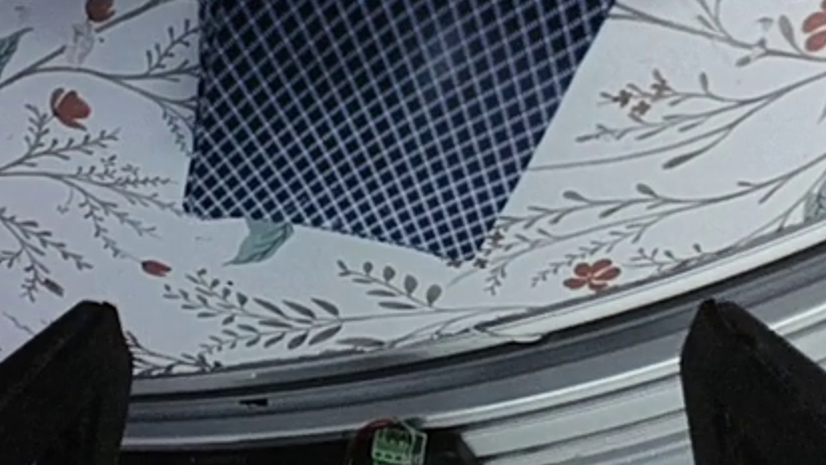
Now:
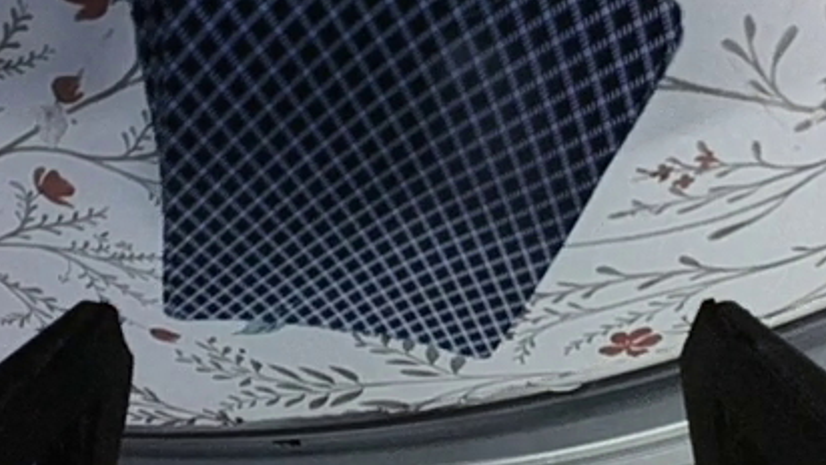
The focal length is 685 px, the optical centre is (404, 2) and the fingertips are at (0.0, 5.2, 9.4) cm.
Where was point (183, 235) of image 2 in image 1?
[217, 120]
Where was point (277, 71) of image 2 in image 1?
out of view
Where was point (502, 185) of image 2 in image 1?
[496, 74]
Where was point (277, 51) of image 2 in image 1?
out of view
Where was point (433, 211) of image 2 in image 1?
[435, 102]
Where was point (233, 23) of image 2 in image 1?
out of view
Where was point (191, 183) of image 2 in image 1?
[233, 64]
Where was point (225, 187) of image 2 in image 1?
[262, 70]
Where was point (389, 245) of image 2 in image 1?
[394, 138]
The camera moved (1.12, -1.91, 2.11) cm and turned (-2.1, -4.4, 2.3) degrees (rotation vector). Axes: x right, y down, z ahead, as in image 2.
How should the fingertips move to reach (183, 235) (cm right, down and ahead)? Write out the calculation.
Match in image 1: (217, 120)
Lens distortion: too large to triangulate
Estimated depth ≈ 10.0 cm
Right of the camera ≈ -3.5 cm
Down from the camera ≈ 3.7 cm
Offset = (right, down, depth) - fingertips = (-3.5, 3.7, 10.0) - (0.0, 5.2, 9.4) = (-3.5, -1.5, 0.6) cm
Between the fingers? maybe
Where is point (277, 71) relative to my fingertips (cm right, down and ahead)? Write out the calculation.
Match in image 1: out of view, so can't triangulate
Estimated depth ≈ 8.4 cm
Right of the camera = (x - centre x) * depth / focal length = (277 - 404) * 8.4 / 685 = -1.6 cm
Down from the camera = (y - centre y) * depth / focal length = (71 - 2) * 8.4 / 685 = 0.8 cm
Offset = (right, down, depth) - fingertips = (-1.6, 0.8, 8.4) - (0.0, 5.2, 9.4) = (-1.6, -4.4, -1.0) cm
Between the fingers? no
